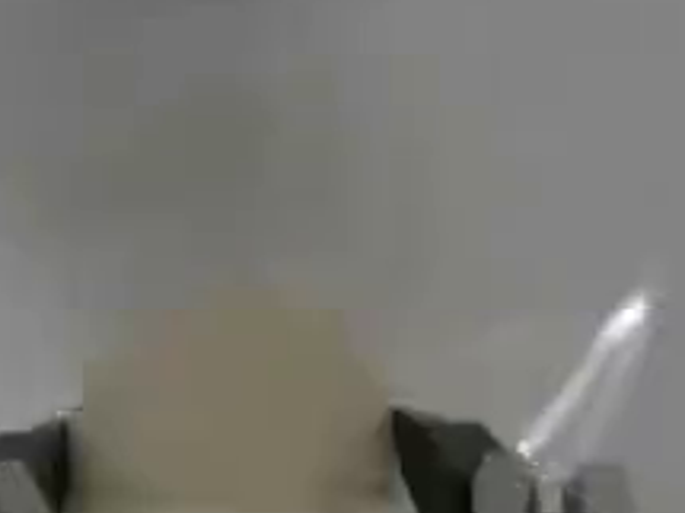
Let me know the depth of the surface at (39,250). about 237 millimetres
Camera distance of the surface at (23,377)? about 238 millimetres
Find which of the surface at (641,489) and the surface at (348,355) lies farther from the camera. the surface at (641,489)
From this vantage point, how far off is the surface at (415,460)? about 193 millimetres
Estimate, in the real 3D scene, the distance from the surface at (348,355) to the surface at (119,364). about 45 millimetres
